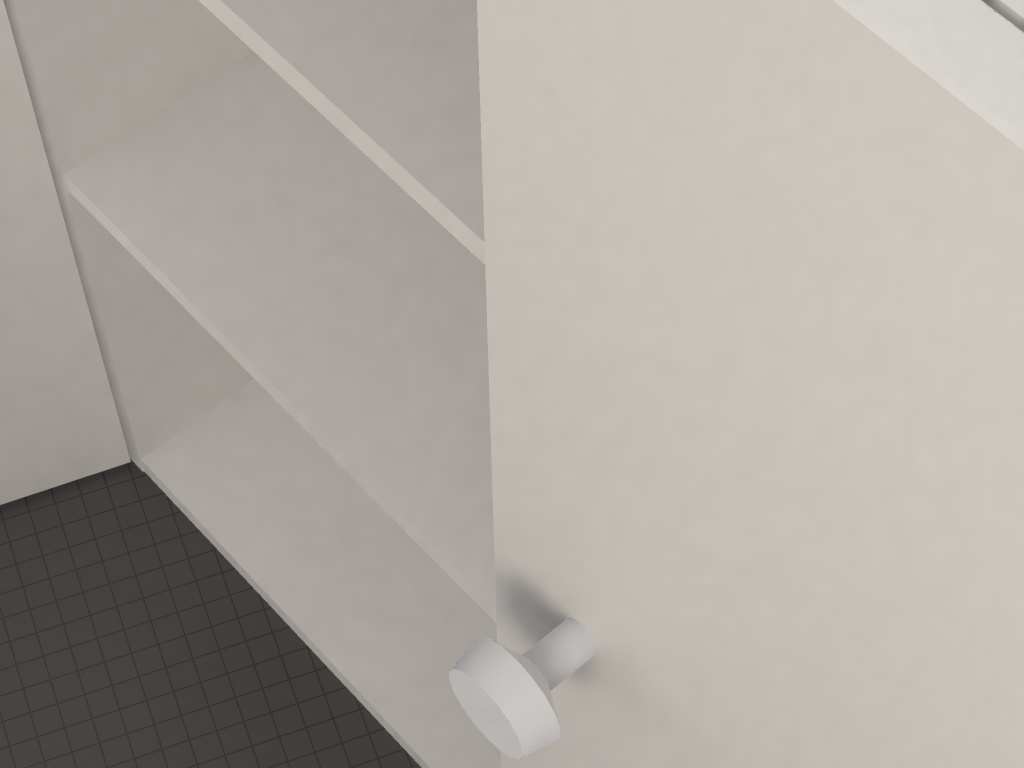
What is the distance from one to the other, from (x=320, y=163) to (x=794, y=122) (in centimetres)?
37.3

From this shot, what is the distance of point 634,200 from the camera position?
385 mm

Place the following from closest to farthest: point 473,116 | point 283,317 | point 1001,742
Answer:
point 1001,742 → point 473,116 → point 283,317

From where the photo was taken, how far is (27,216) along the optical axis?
706mm

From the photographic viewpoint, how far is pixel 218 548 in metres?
0.81

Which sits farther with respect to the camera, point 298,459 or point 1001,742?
point 298,459

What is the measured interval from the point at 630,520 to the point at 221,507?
1.210 feet

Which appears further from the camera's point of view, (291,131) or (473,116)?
(291,131)

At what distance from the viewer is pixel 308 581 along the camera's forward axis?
31.49 inches

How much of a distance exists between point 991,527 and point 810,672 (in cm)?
9.2

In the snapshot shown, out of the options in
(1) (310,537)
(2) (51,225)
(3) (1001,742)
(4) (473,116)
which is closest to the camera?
(3) (1001,742)

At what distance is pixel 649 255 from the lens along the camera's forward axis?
393mm

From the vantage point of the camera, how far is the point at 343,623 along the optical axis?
2.597 ft

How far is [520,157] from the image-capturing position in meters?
0.41

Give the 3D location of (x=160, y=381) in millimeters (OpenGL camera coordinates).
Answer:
(-116, 1, -801)

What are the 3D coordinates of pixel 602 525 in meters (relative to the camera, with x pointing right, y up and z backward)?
(0.018, -0.028, -0.480)

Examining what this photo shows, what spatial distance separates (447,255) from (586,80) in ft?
0.99

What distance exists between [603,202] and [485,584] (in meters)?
0.24

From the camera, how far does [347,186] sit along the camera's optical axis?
68.9 centimetres

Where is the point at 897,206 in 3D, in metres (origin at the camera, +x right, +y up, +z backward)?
(0.052, 0.024, -0.325)

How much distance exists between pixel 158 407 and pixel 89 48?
0.18m

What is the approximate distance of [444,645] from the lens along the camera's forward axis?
2.581 feet
